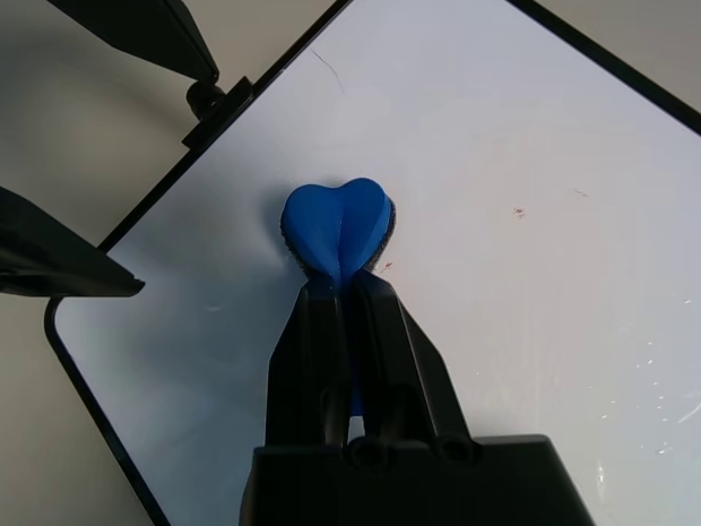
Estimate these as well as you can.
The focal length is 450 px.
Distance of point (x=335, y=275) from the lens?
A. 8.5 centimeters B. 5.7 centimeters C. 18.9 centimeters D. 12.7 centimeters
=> D. 12.7 centimeters
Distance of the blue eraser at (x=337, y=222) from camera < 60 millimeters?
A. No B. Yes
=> A. No
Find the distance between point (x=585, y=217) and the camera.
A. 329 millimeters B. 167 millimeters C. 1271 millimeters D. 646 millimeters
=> B. 167 millimeters
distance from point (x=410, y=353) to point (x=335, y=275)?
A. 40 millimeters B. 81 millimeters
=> A. 40 millimeters
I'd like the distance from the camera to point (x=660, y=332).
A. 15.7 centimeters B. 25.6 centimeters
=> A. 15.7 centimeters
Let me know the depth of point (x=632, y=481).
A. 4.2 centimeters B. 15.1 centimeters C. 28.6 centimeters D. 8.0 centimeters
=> B. 15.1 centimeters
